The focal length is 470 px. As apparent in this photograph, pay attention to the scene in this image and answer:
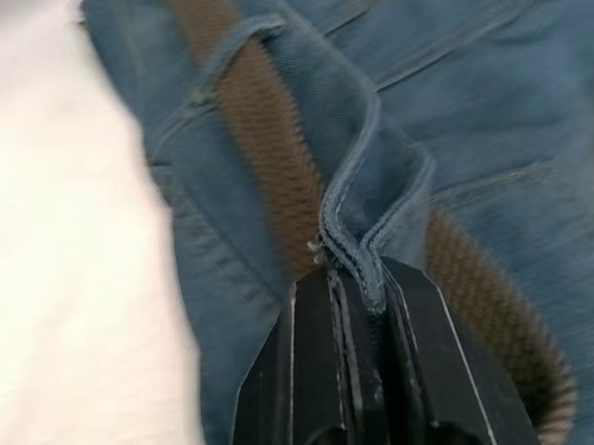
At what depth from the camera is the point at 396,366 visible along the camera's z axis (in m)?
0.065

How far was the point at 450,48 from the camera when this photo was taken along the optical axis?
0.626ft

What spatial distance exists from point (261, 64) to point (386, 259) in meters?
0.109

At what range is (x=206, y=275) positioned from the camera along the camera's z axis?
15.2 centimetres

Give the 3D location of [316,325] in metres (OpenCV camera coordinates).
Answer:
(0.003, 0.015, 0.067)

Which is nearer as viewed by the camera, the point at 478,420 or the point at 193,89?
the point at 478,420

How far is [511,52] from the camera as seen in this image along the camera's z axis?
187mm

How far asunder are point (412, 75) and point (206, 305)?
12.1 cm

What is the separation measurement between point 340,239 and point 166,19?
193 mm

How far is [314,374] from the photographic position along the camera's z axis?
0.198 feet

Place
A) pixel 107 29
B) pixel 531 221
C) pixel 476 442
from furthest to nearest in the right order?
pixel 107 29 → pixel 531 221 → pixel 476 442

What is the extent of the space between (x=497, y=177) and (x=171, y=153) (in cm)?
12.5

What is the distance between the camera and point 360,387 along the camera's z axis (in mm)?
59

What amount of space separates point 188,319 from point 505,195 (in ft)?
0.362

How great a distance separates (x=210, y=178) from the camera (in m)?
0.170

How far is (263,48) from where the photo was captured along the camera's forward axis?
0.574 ft

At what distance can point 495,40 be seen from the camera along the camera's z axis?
0.192 metres

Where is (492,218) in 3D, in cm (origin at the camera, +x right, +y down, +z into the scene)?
(6.1, -0.1, 14.1)

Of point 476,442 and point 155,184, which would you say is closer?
point 476,442

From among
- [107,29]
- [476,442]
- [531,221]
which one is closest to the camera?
[476,442]

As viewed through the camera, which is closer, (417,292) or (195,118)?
(417,292)

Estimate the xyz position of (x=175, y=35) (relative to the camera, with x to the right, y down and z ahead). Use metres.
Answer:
(-0.057, -0.088, 0.224)
